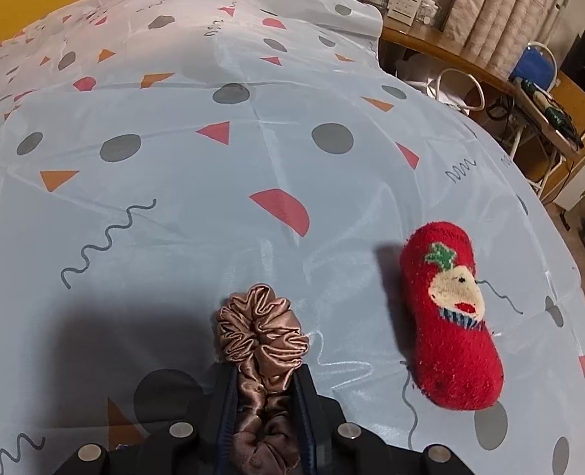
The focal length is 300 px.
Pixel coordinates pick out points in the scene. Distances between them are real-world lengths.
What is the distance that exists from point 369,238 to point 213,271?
0.298 feet

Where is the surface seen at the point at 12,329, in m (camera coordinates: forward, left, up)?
(0.099, 0.143, -0.039)

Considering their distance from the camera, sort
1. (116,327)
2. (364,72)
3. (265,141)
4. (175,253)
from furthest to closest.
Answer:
(364,72), (265,141), (175,253), (116,327)

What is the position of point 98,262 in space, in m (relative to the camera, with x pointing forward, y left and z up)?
(0.132, 0.100, -0.009)

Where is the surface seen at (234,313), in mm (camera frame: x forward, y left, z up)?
(122, 24, -32)

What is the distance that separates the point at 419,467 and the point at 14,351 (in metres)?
0.18

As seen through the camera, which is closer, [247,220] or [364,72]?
[247,220]

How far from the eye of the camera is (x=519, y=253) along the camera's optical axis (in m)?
0.20

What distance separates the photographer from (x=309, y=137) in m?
0.22

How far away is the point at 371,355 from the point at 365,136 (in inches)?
6.78

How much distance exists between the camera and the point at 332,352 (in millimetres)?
130

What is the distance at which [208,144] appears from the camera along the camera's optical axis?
0.20m

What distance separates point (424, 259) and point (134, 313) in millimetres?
139

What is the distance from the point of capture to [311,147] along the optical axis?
0.21m

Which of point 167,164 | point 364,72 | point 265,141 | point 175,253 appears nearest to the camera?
point 175,253

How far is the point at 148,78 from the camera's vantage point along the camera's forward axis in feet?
0.78

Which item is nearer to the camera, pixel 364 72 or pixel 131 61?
pixel 131 61

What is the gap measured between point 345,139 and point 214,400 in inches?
7.93

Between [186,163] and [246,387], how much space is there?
0.465 ft

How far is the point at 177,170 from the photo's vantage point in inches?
7.01

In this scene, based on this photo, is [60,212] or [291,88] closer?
[60,212]

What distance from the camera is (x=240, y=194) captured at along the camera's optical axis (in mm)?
175

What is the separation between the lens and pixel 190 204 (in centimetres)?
16.4
